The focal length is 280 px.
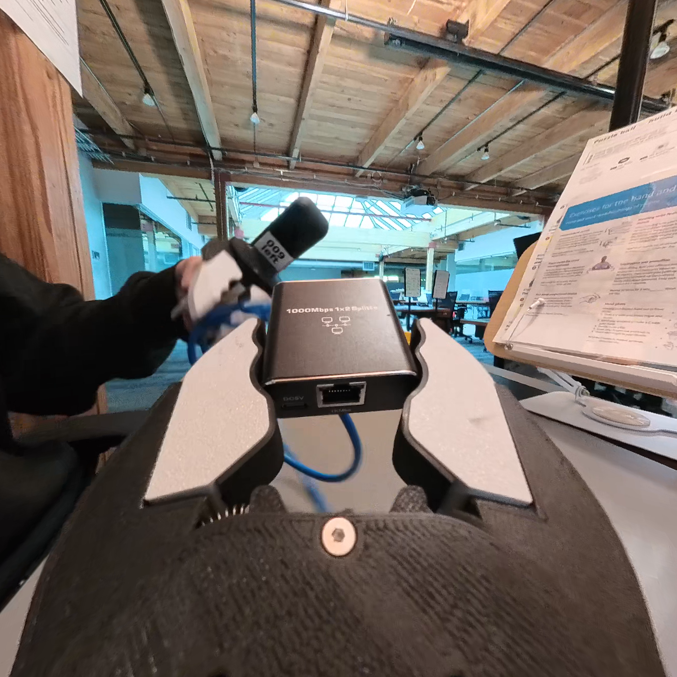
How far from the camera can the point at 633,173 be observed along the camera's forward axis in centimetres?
43.3

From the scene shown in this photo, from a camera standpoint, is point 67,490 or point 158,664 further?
point 67,490

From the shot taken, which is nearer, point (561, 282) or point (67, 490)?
point (67, 490)

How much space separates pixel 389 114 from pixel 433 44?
1.702 meters

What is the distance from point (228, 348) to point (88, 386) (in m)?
0.392

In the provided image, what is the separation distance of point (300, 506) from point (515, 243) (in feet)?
7.301

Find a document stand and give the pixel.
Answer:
[604, 278]

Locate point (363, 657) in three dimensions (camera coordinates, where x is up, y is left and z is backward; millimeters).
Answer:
(-43, -3, -38)

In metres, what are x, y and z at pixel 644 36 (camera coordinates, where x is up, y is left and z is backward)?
(0.674, -0.684, -0.634)

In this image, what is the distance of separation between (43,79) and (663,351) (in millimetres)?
1291

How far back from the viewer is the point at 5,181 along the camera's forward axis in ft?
2.106

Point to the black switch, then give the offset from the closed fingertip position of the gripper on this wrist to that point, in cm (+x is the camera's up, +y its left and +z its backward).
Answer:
(329, 329), offset (-0.5, 0.4, 3.6)

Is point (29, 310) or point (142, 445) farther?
point (29, 310)

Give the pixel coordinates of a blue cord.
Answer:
(339,477)

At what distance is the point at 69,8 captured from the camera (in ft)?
2.528

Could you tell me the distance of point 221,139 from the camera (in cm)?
463.8

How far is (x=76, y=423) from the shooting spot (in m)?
0.456

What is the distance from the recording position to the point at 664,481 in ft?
0.948

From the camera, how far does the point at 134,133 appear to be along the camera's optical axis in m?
4.378

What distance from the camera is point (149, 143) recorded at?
451.4 cm
